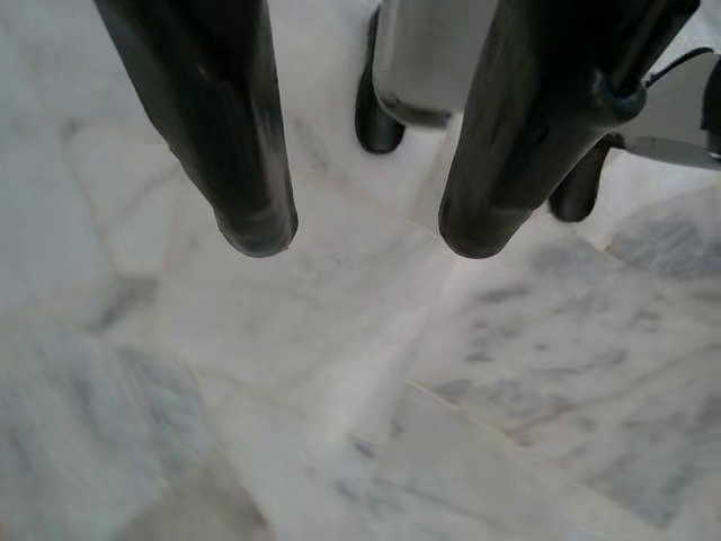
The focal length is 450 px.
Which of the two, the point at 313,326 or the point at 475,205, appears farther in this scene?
the point at 313,326

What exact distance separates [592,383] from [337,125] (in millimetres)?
542

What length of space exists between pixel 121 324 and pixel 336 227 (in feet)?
1.10

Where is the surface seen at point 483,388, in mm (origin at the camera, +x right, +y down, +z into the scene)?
(180, 177, 674)

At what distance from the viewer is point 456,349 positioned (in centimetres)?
66.3

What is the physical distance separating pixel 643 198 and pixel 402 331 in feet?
1.33

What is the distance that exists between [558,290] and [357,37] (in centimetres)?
45.4

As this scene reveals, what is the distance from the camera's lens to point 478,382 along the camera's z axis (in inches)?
26.46

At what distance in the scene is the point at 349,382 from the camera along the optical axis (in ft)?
2.16

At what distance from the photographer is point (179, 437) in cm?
65.6

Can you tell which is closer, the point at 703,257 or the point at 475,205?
the point at 475,205

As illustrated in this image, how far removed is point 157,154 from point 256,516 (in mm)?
549

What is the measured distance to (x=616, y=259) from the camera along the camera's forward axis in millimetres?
661

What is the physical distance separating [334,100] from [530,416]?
0.55 metres

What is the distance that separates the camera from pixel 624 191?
64.8cm

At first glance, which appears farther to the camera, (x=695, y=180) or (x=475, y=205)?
(x=695, y=180)

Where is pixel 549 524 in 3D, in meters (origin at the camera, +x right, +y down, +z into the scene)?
(0.301, 0.414, 0.726)

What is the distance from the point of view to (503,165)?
70mm

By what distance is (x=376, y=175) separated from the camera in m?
0.62

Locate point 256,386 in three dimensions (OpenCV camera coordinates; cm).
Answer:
(-15.8, 16.9, 65.2)

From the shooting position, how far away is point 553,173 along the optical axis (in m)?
0.07
